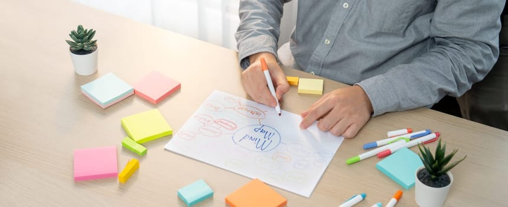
How far is the white paper sheet at x=257, y=142 from me, looking through this camera?
(1) 3 feet
(2) 1 foot
(3) 5 feet
(4) 2 feet
Answer:
3
Which spans more at its longest, the blue marker pen at x=395, y=138 or the white paper sheet at x=257, y=142?
(1) the blue marker pen
(2) the white paper sheet
Answer:
2
If I'm looking through this camera, how far away is the teal sticky note at x=107, y=90?
(1) 5 feet
(2) 11 feet
Answer:
1
Does a 0.11 feet opening suffice to grasp the teal sticky note at x=107, y=90 across its width?
(1) Yes
(2) No
Answer:
2
